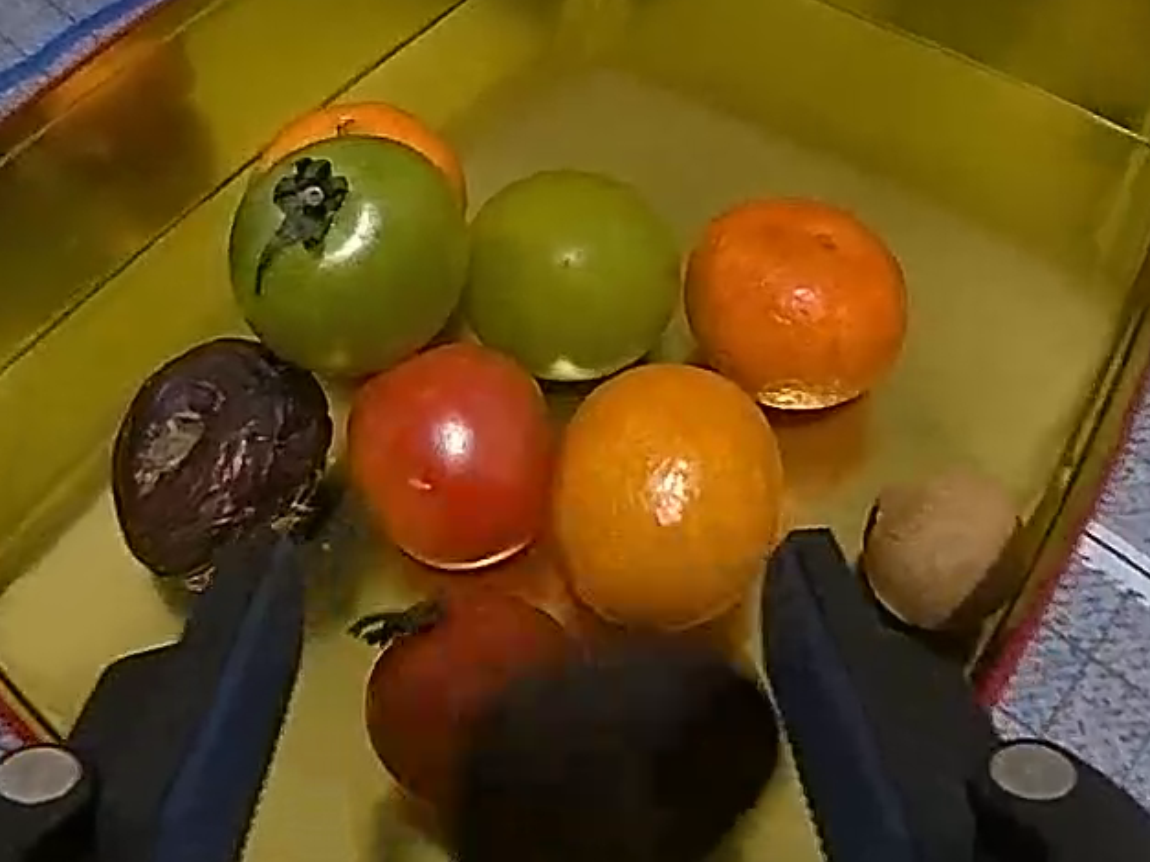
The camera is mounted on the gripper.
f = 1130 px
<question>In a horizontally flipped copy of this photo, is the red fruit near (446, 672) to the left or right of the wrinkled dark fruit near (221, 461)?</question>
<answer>Left.</answer>
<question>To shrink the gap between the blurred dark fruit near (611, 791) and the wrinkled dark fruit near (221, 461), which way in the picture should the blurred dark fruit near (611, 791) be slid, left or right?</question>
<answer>Left.</answer>
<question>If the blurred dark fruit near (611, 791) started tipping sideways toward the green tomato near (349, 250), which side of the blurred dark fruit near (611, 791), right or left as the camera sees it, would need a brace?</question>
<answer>Left.</answer>
